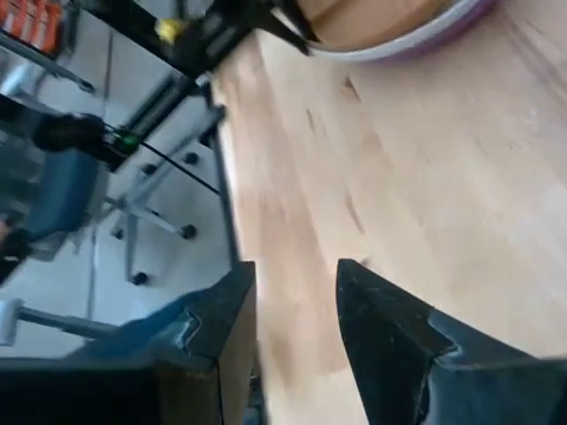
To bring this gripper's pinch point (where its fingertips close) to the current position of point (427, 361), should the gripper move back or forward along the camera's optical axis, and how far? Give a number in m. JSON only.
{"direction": "back", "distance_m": 0.048}

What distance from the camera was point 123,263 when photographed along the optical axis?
2.104 m

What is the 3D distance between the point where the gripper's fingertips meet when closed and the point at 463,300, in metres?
0.193

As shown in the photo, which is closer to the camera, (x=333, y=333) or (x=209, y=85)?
(x=333, y=333)

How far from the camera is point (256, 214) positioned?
42.1cm

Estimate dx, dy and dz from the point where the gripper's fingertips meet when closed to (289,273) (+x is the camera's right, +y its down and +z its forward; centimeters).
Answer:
(0.1, 3.9, 25.5)

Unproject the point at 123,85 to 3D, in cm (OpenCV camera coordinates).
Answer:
(-120.9, -95.8, 282.5)

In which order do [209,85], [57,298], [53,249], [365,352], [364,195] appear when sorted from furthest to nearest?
[57,298], [53,249], [209,85], [364,195], [365,352]

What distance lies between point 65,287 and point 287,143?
268.2cm

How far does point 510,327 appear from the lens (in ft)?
0.779

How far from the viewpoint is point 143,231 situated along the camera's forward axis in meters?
2.048

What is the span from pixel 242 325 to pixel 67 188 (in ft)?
5.077

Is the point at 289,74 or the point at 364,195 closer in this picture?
the point at 364,195

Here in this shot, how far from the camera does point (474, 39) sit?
1.027 ft

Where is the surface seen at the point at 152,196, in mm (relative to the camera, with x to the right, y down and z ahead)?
(-726, -89, 2097)

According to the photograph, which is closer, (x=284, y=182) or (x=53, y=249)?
(x=284, y=182)

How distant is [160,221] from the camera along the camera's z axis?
180.0 centimetres

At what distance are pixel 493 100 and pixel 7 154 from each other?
231.4cm

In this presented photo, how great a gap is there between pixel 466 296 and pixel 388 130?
0.507ft

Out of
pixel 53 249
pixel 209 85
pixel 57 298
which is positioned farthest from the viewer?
pixel 57 298

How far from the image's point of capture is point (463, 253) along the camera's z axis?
26.9cm

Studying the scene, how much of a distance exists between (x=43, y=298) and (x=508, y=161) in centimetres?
327.8

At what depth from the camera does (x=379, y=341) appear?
0.257 ft

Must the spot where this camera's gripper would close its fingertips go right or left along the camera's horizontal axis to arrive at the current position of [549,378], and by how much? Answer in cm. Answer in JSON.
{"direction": "right", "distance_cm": 2.2}

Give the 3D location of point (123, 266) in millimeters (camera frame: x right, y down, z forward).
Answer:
(-894, 299, 2094)

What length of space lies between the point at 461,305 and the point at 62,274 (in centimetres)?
300.1

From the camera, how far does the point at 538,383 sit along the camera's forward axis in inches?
1.62
